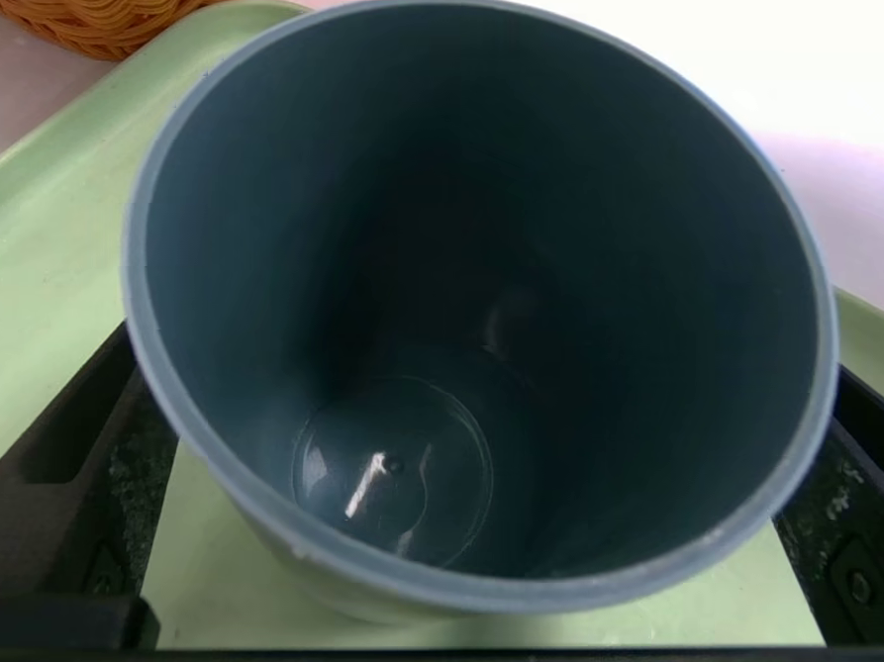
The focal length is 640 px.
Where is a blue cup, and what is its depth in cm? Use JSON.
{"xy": [457, 247], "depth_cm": 12.0}
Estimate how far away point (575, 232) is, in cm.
10.3
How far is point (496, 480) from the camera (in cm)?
14.3
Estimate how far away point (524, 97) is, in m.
0.090
